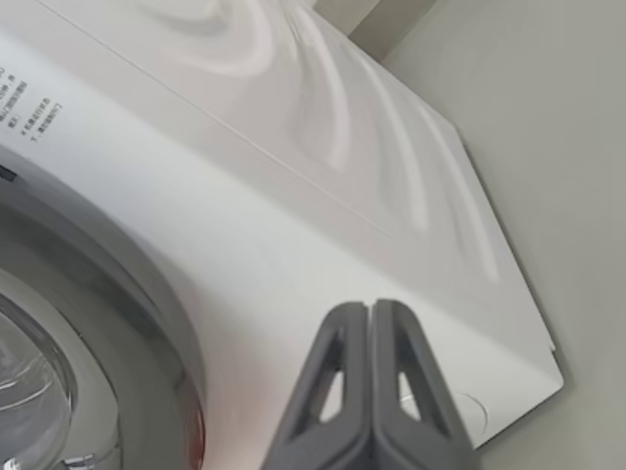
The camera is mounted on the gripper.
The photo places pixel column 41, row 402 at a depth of 23.5 in.
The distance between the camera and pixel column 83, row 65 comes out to 16.6 in.
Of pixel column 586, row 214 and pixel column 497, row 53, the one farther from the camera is pixel column 497, row 53.
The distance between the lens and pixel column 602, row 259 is 26.7 in.
